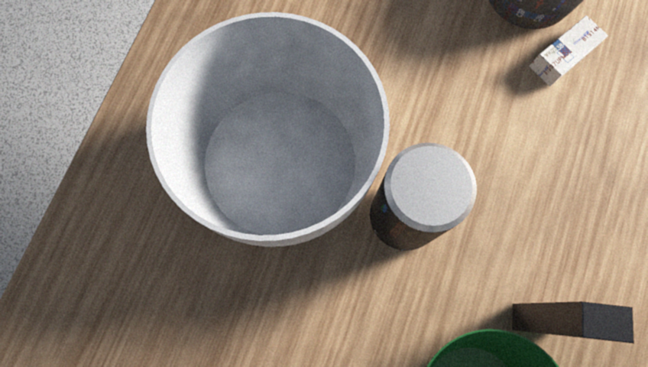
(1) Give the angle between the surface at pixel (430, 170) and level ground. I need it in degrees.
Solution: 0 deg
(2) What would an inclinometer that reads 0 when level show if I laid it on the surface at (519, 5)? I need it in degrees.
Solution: 86 deg
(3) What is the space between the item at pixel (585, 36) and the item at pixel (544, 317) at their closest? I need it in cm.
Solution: 21.8 centimetres
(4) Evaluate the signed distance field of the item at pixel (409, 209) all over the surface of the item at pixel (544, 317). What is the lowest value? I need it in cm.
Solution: 9.1 centimetres
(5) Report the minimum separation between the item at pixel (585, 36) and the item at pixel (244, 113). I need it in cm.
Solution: 18.6 centimetres
